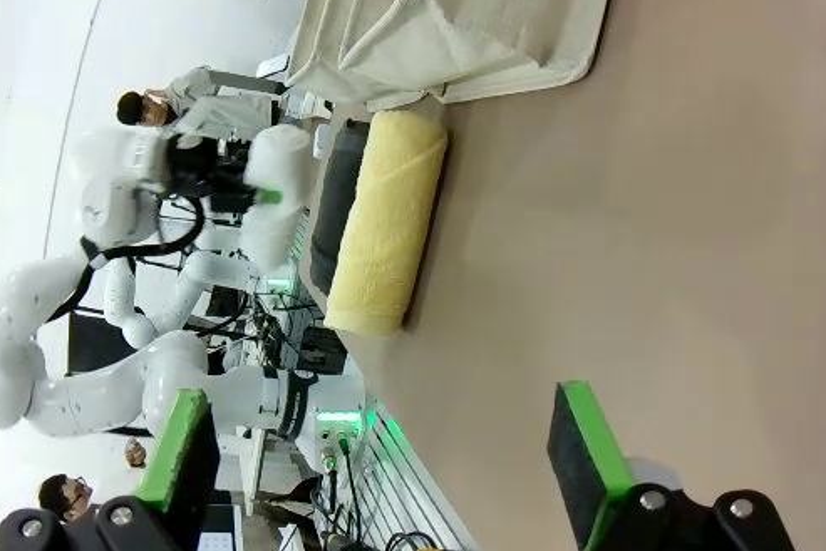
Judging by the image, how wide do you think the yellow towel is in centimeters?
~7.4 cm.

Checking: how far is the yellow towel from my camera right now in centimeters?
~55.6 cm.

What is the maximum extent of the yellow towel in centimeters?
~21.1 cm.

